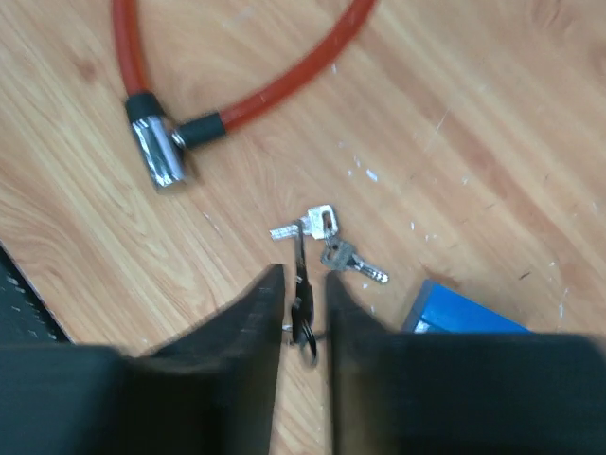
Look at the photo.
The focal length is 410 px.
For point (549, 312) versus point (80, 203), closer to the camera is point (549, 312).
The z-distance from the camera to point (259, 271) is 249 mm.
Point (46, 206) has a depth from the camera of 269 mm.
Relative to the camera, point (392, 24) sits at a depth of 245 mm.
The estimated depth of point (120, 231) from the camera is 261 mm.
